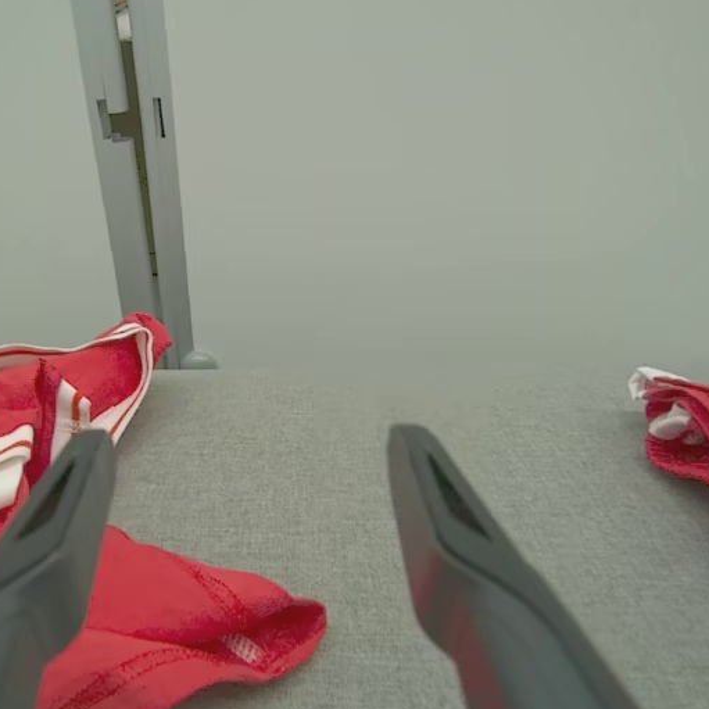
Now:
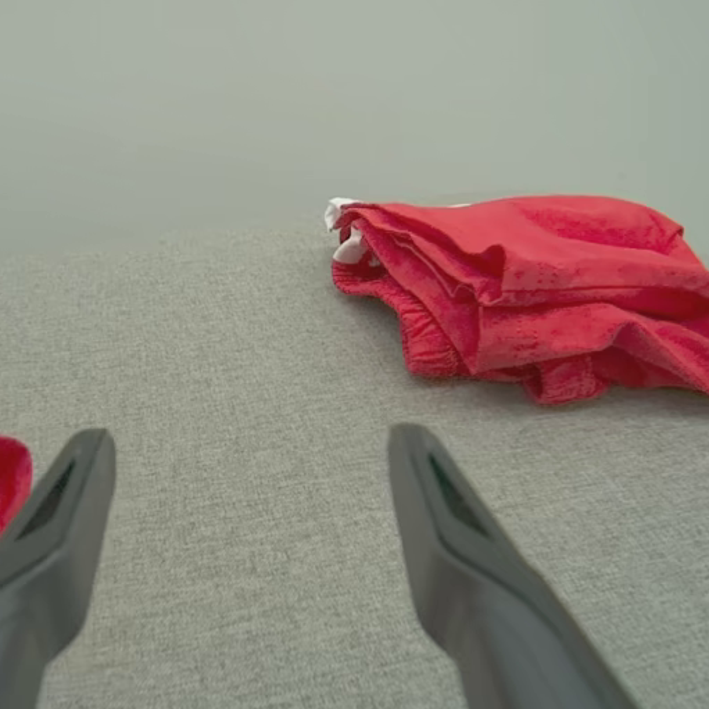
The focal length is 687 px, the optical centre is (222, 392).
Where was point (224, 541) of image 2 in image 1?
out of view
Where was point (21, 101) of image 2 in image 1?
[289, 221]
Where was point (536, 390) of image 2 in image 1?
out of view
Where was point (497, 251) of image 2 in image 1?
out of view
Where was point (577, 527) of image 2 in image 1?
out of view
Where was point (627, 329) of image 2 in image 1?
out of view
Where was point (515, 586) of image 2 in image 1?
on the gripper
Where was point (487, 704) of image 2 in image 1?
on the gripper
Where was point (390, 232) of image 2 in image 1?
out of view
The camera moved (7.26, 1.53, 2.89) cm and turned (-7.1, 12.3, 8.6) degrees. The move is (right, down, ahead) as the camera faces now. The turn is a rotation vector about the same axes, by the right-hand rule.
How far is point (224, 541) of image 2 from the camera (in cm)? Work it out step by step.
Same point in image 1: out of view, so can't triangulate
Depth by eye ≈ 20.7 cm
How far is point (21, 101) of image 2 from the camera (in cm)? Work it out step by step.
Same point in image 1: (289, 221)
Lens distortion: small
Without the rotation = (289, 221) rotated by (7.1, -12.3, -8.6) degrees = (107, 129)
Parallax in x = 107 − 21 = 86 px
Pixels from centre = 107 − 222 = -115 px
Depth = (focal length × move right − pixels from centre × move ahead) ÷ parallax = (687 × 7.26 − (-115) × 2.89) ÷ 86 = (4987.62 − (-332.35)) ÷ 86 = 5319.97 ÷ 86 = 61.9 cm
